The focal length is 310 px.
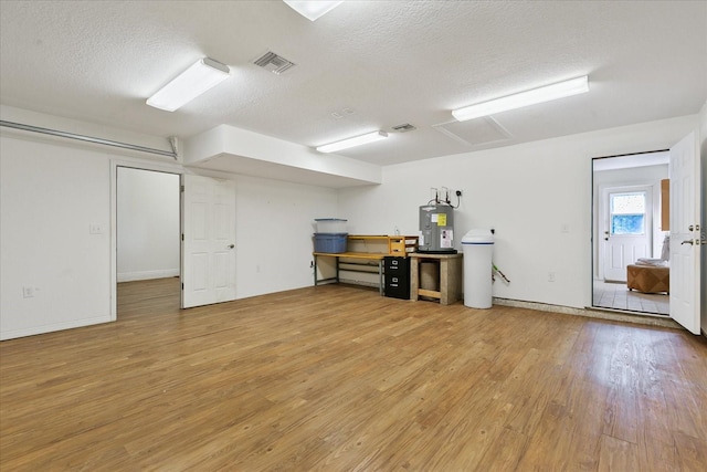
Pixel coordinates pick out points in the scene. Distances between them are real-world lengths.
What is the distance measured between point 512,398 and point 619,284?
6.45m

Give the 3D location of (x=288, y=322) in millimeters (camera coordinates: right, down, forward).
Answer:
(-830, 1106, 4027)

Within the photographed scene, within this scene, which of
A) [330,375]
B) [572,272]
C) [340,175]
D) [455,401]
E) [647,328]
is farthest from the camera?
[340,175]

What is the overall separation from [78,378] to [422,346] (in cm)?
295

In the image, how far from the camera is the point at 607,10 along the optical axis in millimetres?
1928

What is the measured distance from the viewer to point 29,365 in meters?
2.78

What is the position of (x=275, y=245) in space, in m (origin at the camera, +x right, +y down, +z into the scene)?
(-1.51, 0.19, 6.09)

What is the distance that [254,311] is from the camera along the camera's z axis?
4.62m

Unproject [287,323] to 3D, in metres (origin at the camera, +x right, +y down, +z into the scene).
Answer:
(-0.83, 1.11, 3.98)

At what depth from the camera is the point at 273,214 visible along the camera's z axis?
606cm

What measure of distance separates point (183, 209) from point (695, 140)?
6.28m

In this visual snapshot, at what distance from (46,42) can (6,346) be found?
3070 mm

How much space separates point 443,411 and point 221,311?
366 cm

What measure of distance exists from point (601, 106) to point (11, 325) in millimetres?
6904

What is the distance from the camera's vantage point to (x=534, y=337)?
11.1ft

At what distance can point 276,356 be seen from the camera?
290 cm

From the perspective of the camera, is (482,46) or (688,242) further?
(688,242)

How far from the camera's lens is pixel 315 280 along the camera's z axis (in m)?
6.82

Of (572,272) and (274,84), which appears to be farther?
(572,272)

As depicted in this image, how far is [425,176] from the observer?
5.88m

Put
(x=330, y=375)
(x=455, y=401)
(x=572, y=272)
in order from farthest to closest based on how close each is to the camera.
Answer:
1. (x=572, y=272)
2. (x=330, y=375)
3. (x=455, y=401)

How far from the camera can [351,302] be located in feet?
17.0
